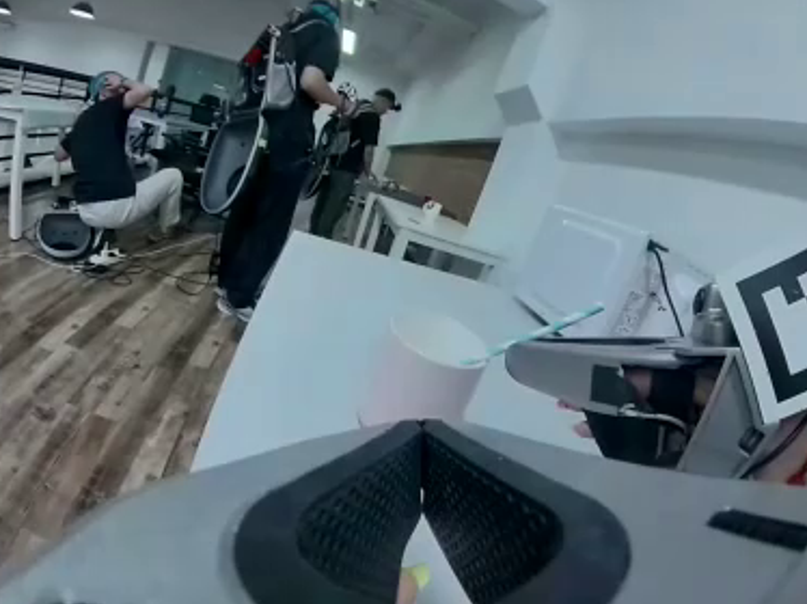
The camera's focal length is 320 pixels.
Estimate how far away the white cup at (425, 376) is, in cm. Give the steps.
Actual size ≈ 7.3 cm
Endpoints: (376, 360), (472, 392)
Size in the image = √((472 - 376)² + (392 - 360)²) = 101 px
Distance = focal length · actual size / size in the image = 320 · 7.3 / 101 = 23.1 cm
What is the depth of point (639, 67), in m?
1.078
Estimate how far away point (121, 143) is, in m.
1.332
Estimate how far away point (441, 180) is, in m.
3.350
